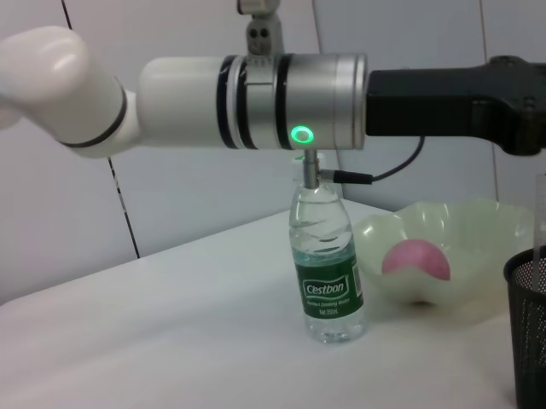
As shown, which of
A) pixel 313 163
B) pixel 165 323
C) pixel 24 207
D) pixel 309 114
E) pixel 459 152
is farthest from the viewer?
pixel 24 207

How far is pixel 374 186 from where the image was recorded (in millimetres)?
901

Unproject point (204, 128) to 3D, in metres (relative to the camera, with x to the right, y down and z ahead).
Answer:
(-0.051, -0.053, 0.353)

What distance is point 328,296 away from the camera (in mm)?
472

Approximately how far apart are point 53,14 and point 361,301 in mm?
611

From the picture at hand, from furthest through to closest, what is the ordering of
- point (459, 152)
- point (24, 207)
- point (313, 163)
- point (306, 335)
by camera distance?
point (24, 207), point (459, 152), point (306, 335), point (313, 163)

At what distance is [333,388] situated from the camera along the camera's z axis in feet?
1.400

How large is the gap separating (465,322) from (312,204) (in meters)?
0.182

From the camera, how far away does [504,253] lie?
566mm

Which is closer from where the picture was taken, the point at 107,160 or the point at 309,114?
the point at 309,114

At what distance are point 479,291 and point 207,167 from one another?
0.526m

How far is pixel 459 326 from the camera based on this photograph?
48.0 cm

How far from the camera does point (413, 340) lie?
18.62 inches

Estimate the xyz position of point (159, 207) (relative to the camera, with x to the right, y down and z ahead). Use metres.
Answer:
(-0.205, 0.003, 0.884)

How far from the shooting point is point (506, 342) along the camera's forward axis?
443 mm

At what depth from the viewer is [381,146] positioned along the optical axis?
2.780 ft

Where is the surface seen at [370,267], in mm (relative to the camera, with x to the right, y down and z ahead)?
(102, 69, 574)

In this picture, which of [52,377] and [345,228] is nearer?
[345,228]

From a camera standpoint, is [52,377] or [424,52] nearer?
[52,377]

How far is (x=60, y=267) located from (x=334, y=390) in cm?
57.6

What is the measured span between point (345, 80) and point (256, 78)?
0.058m

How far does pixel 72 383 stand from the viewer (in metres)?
0.515

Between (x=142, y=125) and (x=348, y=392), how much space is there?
26.2 cm
